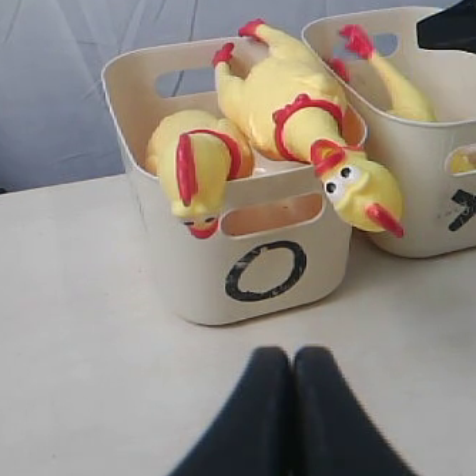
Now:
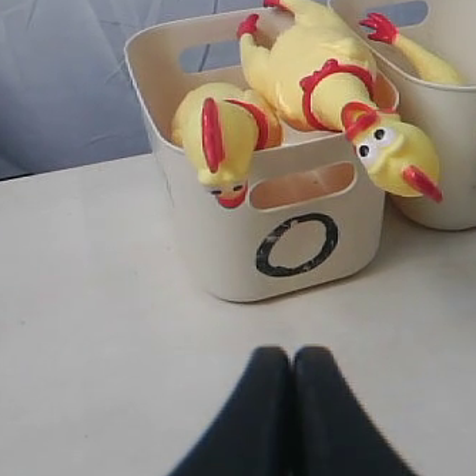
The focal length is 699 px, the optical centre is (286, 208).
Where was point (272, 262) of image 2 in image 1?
[242, 287]
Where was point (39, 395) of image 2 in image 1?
[6, 416]
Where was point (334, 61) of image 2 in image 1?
[305, 96]
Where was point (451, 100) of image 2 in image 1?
[416, 134]
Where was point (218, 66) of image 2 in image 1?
[193, 91]
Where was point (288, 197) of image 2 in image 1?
[259, 224]
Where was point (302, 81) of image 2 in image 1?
[275, 114]
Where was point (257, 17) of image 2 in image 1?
[232, 46]
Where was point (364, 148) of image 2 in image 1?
[330, 185]
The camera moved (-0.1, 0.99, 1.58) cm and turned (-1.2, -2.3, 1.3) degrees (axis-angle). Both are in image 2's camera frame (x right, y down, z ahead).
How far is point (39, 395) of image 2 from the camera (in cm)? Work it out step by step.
Same point in image 1: (6, 416)
Lens distortion: small
Corrected for the turn = (6, 416) rotated by (1.2, 2.3, -1.3) degrees = (44, 403)
Shift in y = 403 - 395 = 8 px, too small to triangulate
Estimated depth ~ 48.7 cm
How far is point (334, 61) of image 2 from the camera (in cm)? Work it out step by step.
Same point in image 1: (305, 96)
Lens distortion: small
Corrected for the turn = (305, 96) rotated by (1.2, 2.3, -1.3) degrees = (331, 80)
Shift in y = 80 - 61 = 19 px
Pixels from centre = 80 - 208 = -128 px
Depth = (focal length * move down - pixels from centre * move ahead) / shift = (699 * 0.99 - (-128) * 1.58) / 19 = (692.01 - (-202.24)) / 19 = 894.25 / 19 = 47.1 cm
